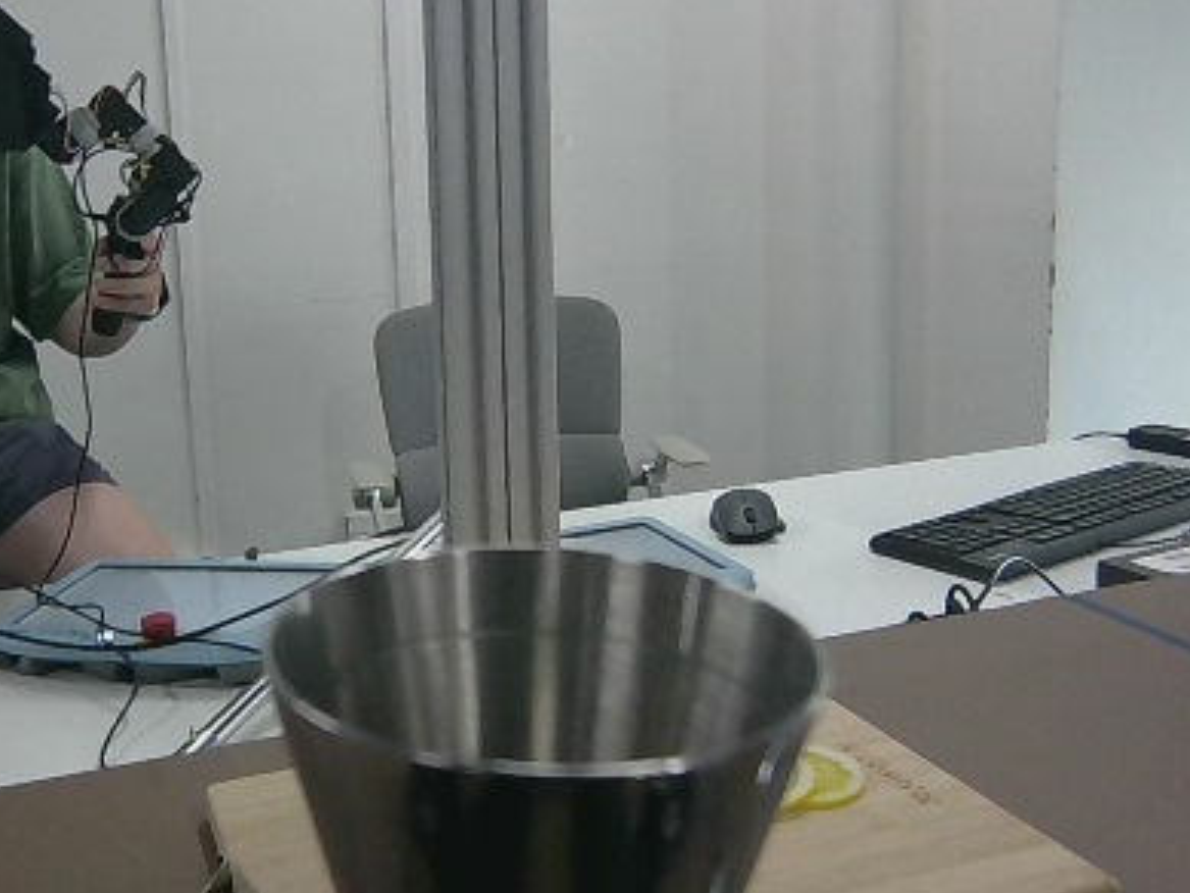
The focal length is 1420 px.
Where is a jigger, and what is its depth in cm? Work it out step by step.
Pixel: (582, 854)
Edge pixels: (316, 830), (766, 830)
Size in pixels = 766 - 316 = 450 px
Actual size: about 6.4 cm
Distance = focal length * actual size / size in pixels = 1420 * 6.4 / 450 = 20.2 cm
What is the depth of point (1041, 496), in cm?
147.5
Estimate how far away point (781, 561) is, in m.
1.371
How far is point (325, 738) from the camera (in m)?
0.200
